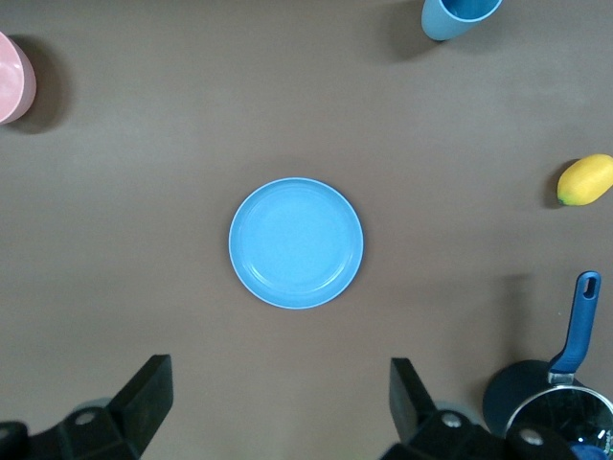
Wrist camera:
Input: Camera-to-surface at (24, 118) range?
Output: 0.538 meters
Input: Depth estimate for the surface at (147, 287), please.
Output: 0.581 meters
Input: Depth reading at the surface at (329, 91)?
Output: 0.530 meters
